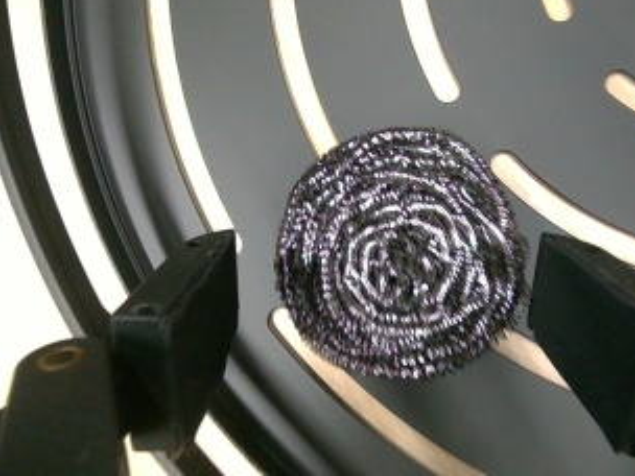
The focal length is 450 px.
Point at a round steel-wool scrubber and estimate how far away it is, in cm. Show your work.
Position in the image: (402, 251)
Edges: (341, 143), (454, 368)
Size in the image = √((454 − 341)² + (368 − 143)²) = 252 px
Actual size ≈ 5.6 cm
Distance from the camera = focal length × actual size / size in the image = 450 × 5.6 / 252 = 10.0 cm
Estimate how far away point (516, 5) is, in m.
0.133
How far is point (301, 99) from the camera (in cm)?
13.9
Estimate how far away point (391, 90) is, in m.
0.136
